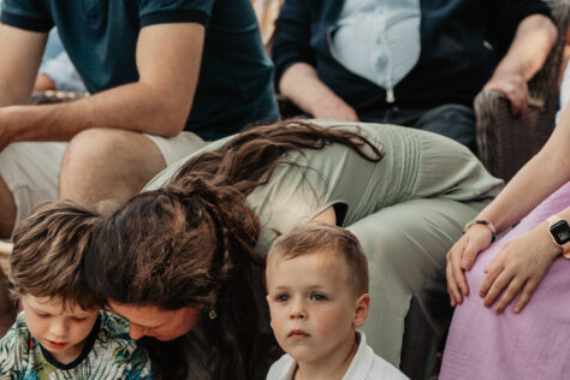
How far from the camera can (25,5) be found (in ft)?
14.2

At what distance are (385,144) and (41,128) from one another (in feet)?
3.11

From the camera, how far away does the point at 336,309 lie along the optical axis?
2.87 m

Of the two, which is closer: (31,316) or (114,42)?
(31,316)

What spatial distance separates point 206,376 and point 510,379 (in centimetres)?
72

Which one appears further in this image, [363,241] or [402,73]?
[402,73]

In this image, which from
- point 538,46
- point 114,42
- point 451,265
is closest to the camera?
point 451,265

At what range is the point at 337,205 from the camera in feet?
11.1

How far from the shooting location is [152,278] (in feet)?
9.65

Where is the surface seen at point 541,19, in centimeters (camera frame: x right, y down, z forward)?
(95, -63, 531)

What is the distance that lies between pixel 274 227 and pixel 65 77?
2.67m

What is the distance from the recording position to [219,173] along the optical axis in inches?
129

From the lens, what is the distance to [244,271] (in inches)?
125

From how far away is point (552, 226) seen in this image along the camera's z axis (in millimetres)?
3310

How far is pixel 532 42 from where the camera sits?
5214 millimetres

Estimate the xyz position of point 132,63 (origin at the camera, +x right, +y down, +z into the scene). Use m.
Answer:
(-0.45, -0.38, 4.14)

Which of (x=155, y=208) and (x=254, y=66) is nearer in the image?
(x=155, y=208)

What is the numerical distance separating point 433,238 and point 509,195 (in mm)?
228

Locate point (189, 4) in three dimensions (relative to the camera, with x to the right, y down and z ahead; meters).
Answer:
(-0.27, -0.53, 3.94)

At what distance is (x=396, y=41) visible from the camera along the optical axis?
17.3 feet

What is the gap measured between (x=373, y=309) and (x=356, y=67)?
2.20 metres

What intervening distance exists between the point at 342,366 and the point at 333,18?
104 inches

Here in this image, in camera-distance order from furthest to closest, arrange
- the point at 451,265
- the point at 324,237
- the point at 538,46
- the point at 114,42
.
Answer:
1. the point at 538,46
2. the point at 114,42
3. the point at 451,265
4. the point at 324,237
